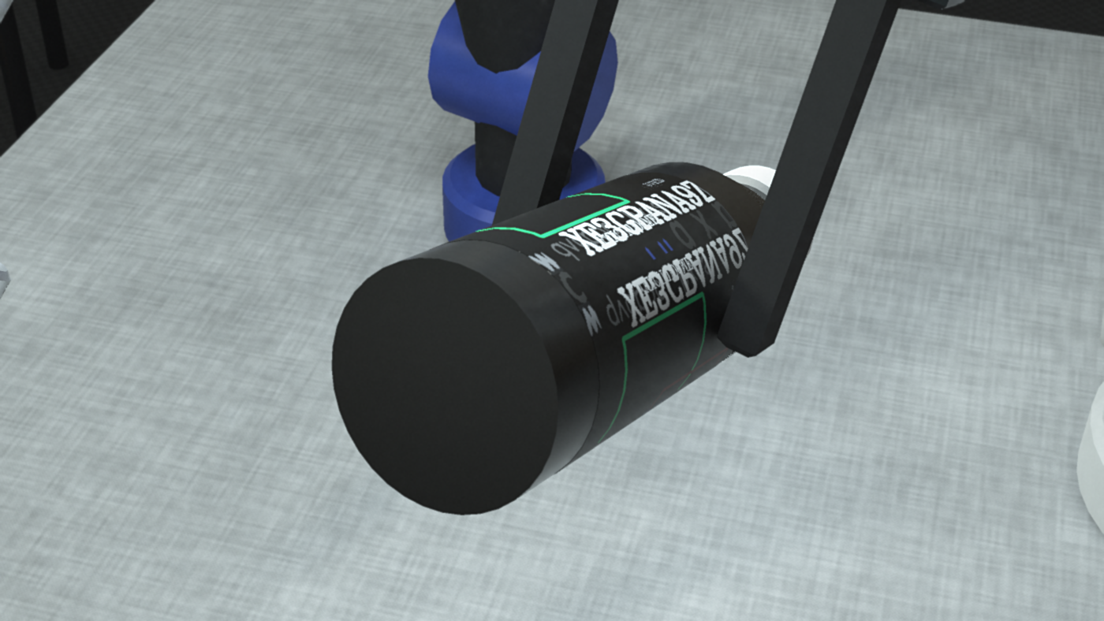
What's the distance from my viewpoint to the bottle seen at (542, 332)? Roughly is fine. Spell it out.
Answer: two hundred seventy-three millimetres
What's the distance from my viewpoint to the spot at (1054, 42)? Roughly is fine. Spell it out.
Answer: nine hundred ninety-two millimetres
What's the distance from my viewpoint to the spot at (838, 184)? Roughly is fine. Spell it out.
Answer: eight hundred seventy-one millimetres
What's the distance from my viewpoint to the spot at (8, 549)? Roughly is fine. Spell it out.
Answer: six hundred sixty millimetres
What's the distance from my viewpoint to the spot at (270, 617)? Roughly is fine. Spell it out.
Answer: six hundred thirty-four millimetres
